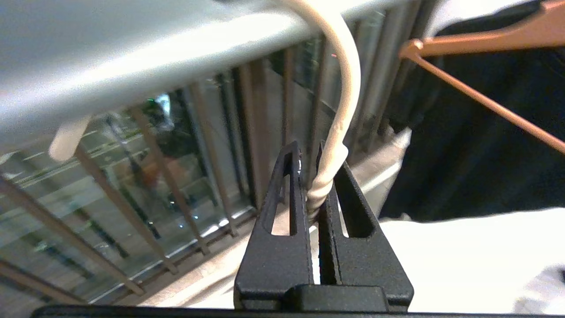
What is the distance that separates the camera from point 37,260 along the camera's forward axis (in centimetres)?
67.4

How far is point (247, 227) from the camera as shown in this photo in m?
1.17

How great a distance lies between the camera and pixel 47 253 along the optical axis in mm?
681

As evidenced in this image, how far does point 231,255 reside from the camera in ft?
3.72

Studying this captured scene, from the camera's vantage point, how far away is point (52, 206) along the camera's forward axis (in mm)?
618

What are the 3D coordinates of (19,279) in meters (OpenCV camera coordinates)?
(-0.625, 0.276, 0.671)

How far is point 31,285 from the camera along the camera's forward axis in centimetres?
70.1

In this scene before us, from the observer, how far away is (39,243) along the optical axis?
0.65 m

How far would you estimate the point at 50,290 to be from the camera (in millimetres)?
743

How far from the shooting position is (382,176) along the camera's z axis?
137.9 cm
